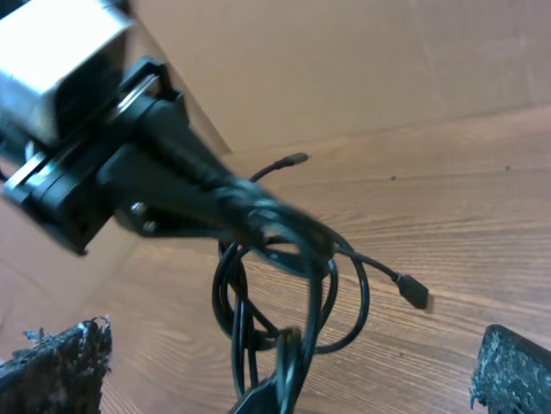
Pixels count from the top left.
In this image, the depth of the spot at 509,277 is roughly 16 inches.
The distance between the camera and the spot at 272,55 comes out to 32 inches.
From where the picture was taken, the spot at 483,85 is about 24 inches away.
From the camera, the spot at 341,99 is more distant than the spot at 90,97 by 25 inches.
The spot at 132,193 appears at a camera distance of 7 inches.
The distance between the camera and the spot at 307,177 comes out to 32 inches.
